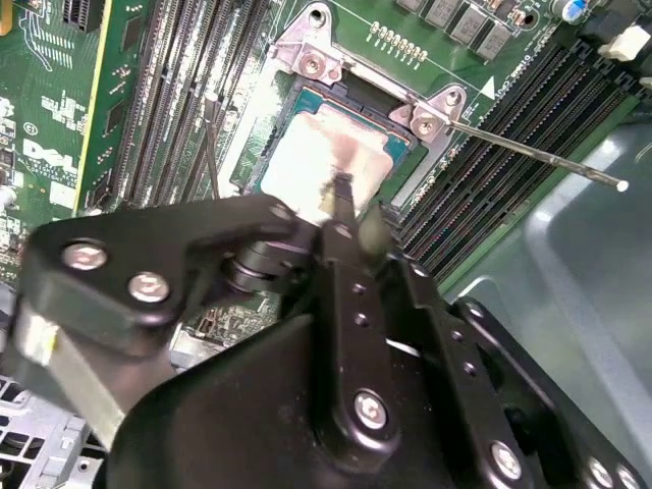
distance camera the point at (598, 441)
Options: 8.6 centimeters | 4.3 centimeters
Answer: 8.6 centimeters
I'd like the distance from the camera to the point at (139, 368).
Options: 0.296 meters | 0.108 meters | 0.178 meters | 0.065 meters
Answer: 0.065 meters
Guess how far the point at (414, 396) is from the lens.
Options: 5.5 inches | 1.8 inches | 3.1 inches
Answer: 3.1 inches
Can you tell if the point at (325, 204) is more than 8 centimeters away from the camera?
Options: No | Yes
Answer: Yes
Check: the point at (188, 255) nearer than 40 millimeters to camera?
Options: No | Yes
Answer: No
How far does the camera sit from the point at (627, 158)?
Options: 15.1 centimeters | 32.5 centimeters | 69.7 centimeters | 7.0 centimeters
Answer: 15.1 centimeters
